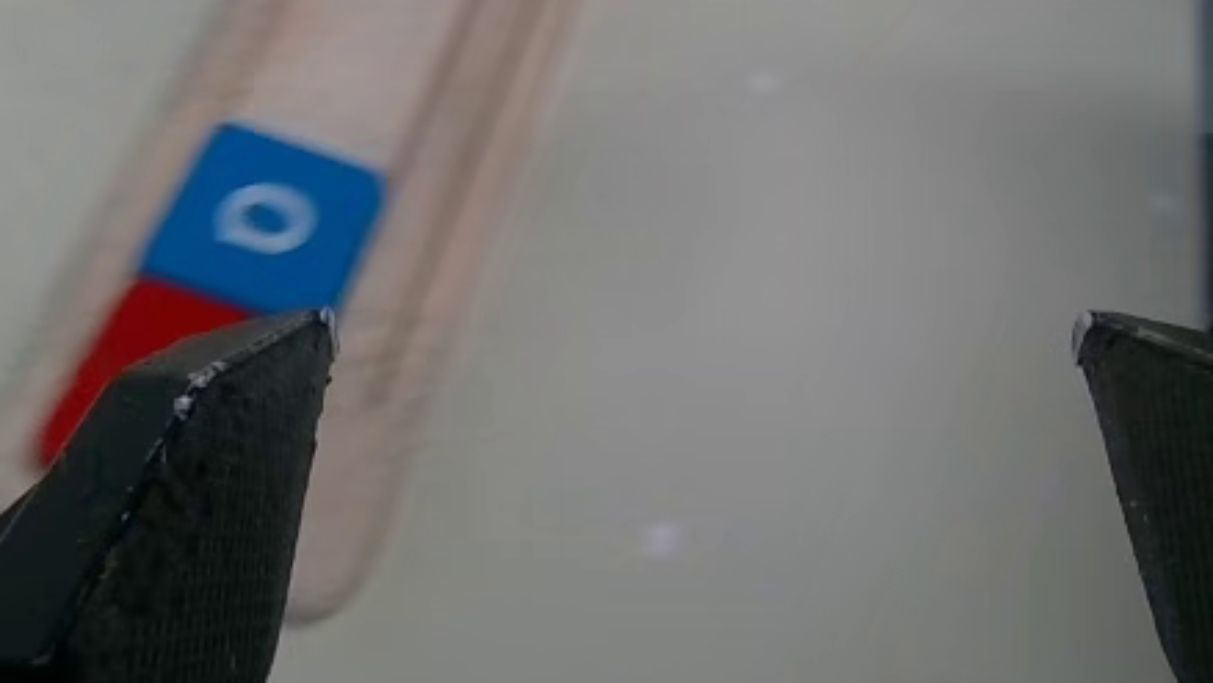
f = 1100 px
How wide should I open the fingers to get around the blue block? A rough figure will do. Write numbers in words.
Thirty-one millimetres
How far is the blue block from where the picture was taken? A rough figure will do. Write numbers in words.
One hundred seventy-five millimetres
